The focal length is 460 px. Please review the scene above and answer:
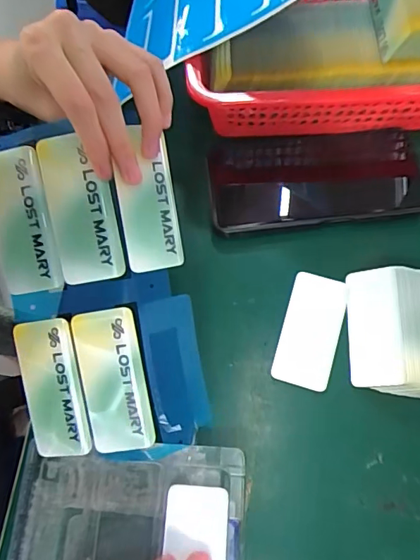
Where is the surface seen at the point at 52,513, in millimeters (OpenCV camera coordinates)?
(-97, 144, 281)

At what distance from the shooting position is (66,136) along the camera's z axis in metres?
0.256

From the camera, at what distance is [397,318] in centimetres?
31.1

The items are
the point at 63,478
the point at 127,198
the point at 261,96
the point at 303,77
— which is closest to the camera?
the point at 127,198

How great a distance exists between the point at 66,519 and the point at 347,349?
211 mm

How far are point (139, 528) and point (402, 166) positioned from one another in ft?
1.165

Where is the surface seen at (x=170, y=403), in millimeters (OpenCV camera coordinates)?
(-24, 74, 275)

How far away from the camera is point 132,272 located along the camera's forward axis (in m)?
0.265

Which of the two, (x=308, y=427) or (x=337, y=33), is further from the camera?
(x=337, y=33)

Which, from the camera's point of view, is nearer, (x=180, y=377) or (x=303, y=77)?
(x=180, y=377)

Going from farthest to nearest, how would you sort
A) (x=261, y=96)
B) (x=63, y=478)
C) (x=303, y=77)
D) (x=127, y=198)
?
(x=303, y=77), (x=261, y=96), (x=63, y=478), (x=127, y=198)

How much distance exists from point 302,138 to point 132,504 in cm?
30.7

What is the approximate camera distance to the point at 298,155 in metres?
0.404

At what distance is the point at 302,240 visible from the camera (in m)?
0.353

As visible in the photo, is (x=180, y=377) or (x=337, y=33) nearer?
(x=180, y=377)

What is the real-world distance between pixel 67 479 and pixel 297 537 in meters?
0.147

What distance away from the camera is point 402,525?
27.7 cm

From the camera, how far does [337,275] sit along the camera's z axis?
33.9 cm

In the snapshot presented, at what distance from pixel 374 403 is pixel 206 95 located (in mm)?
250

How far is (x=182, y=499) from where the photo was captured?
0.895ft

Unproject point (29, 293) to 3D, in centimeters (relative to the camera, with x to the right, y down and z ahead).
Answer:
(-10.8, 0.8, 27.6)

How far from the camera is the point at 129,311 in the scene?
0.265m

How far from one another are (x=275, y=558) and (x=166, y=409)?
0.110 metres
